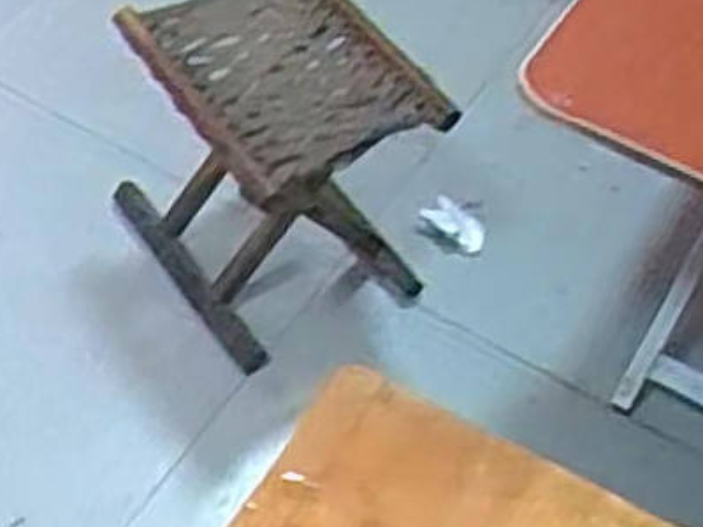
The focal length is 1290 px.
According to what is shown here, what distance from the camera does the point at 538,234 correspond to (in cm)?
158.0

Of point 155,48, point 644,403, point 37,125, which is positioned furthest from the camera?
point 37,125

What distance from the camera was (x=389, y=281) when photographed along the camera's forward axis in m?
1.51

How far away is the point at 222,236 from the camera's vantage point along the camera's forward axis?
1.49 m

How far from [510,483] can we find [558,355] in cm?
102.6

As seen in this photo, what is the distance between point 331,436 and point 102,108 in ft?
3.87

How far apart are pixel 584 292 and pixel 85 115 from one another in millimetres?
645

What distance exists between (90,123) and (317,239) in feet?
1.12

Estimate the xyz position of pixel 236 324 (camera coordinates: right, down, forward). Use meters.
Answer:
(-0.131, 0.069, 1.465)

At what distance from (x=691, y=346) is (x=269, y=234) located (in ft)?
1.56

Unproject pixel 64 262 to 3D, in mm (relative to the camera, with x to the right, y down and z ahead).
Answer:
(-343, -1, 1518)

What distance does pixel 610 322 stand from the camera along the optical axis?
1502 millimetres

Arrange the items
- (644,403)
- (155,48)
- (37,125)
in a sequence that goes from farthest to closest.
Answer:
(37,125), (644,403), (155,48)

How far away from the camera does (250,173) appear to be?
1.23 meters

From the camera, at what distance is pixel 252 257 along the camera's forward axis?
4.908 ft

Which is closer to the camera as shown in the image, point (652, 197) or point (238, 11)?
point (238, 11)

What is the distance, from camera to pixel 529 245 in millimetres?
1578

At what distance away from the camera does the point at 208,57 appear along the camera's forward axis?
1333mm

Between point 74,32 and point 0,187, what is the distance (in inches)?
9.42

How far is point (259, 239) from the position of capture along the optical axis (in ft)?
4.91

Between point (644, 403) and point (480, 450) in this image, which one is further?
point (644, 403)

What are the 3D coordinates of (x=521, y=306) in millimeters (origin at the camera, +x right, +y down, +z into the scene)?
(194, 51, 1548)

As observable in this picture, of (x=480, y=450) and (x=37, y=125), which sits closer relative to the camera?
(x=480, y=450)
